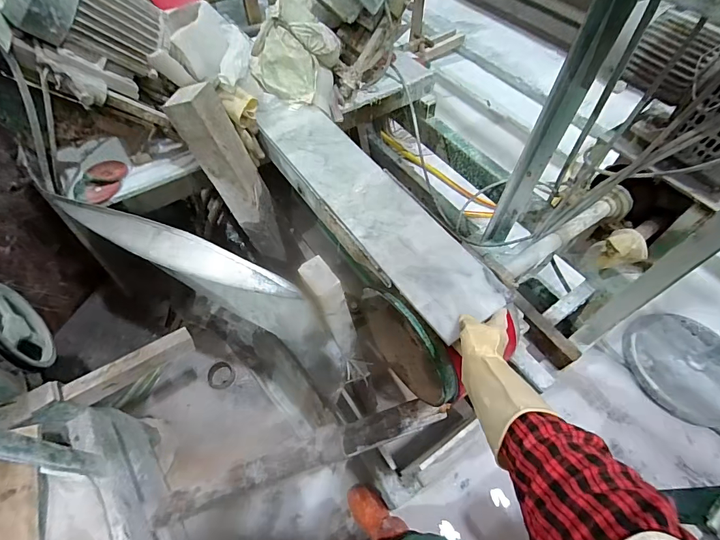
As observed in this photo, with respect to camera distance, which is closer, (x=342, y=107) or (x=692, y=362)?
(x=342, y=107)

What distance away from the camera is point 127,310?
148.8 cm

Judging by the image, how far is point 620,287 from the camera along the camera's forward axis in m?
1.01

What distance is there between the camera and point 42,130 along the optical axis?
2.263ft

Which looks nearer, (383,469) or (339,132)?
(339,132)

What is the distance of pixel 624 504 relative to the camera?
267 mm

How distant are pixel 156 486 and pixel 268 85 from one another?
3.529 feet

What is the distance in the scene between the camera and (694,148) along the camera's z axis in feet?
2.58

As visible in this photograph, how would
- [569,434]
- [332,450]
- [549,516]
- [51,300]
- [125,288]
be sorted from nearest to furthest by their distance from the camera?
[549,516] → [569,434] → [332,450] → [51,300] → [125,288]

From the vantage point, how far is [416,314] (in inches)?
24.45

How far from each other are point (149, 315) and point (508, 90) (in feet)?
7.79

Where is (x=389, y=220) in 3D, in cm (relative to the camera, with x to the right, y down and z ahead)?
(5.5, -9.4, 70.3)

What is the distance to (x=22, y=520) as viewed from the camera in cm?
69.4

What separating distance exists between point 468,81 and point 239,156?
2.10 m

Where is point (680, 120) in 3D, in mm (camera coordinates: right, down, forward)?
(668, -310, 773)

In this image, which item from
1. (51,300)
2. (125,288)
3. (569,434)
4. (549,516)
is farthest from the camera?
(125,288)

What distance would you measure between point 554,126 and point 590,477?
2.460 feet

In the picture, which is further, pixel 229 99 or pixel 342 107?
pixel 342 107

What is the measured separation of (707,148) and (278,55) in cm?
95.5

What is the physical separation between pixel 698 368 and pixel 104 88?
1.93 m

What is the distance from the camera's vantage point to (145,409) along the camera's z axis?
4.042 ft

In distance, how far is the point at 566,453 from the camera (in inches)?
12.73

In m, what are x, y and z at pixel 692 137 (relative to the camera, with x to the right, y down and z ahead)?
(0.538, -0.213, 0.600)
